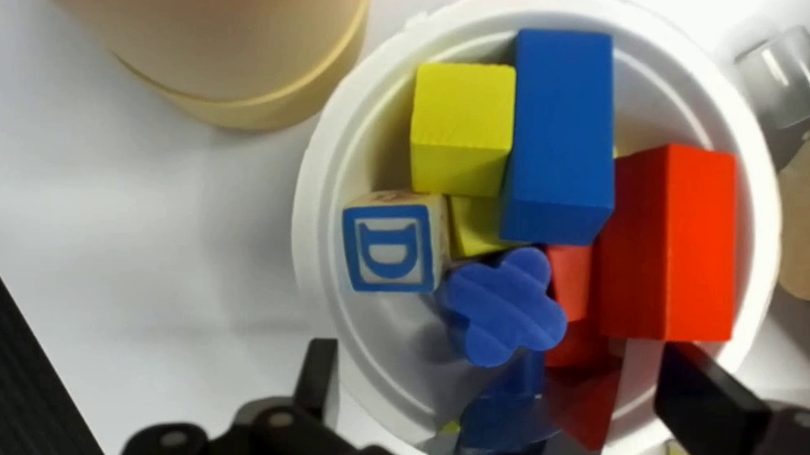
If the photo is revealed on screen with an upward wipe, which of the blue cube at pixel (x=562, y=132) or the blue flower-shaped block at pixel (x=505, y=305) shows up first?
the blue flower-shaped block
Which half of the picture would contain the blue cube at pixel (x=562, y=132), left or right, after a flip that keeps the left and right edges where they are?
right
